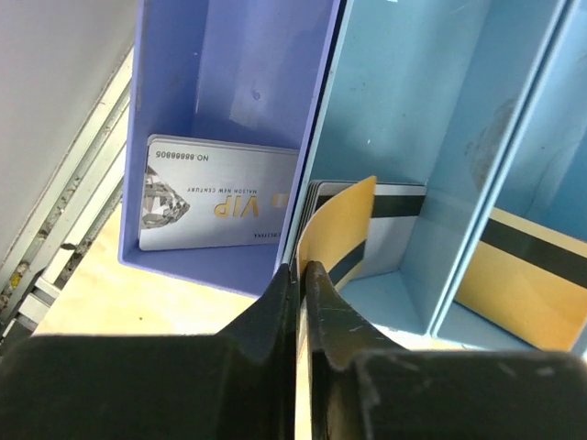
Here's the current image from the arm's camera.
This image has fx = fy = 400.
Tell me the distance from the camera to the point at (519, 335).

7.5 inches

If you stretched a string from the point at (519, 335) straight to the point at (472, 58), how long would it be?

5.6 inches

Work out how far the point at (337, 313) is from the camera's viewpoint.

3.7 inches

From this vantage point, how far off is the point at (192, 244)?

7.8 inches

Does the point at (492, 43) lie farther from the camera than the point at (375, 151)? True or false?

false

What's the camera's distance to the point at (472, 58)?

7.9 inches

